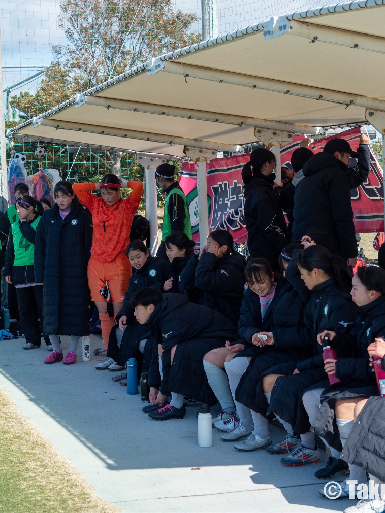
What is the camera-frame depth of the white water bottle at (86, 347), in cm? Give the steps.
Opposite edges: (86, 335), (86, 361)
Physical size across the line of sight ~ 26.4 cm
Size in the image = 361 - 335 = 26 px
Focal length ~ 640 px
Depth = focal length * physical size / size in the image = 640 * 26.4 / 26 = 649.8 cm
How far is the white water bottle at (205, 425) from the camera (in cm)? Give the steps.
Opposite edges: (204, 403), (205, 447)
Physical size across the line of sight ~ 27.4 cm
Size in the image = sqrt((205 - 204)**2 + (447 - 403)**2) = 44 px
Depth = focal length * physical size / size in the image = 640 * 27.4 / 44 = 398.5 cm
